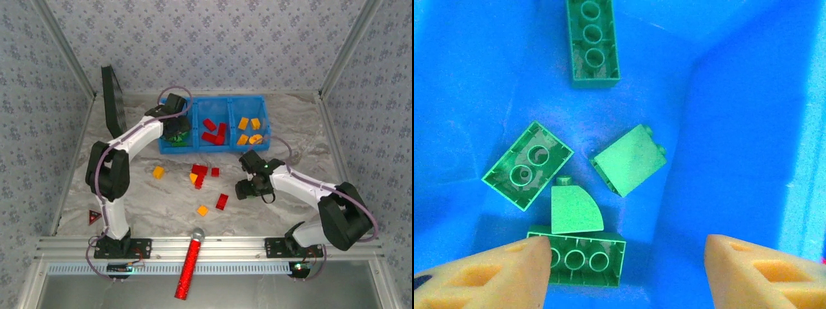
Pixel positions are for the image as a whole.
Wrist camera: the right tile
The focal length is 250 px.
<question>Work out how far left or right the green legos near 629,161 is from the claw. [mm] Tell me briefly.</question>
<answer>2 mm right to line up with the green legos near 629,161.</answer>
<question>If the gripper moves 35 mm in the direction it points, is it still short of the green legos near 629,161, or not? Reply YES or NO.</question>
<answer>YES.</answer>
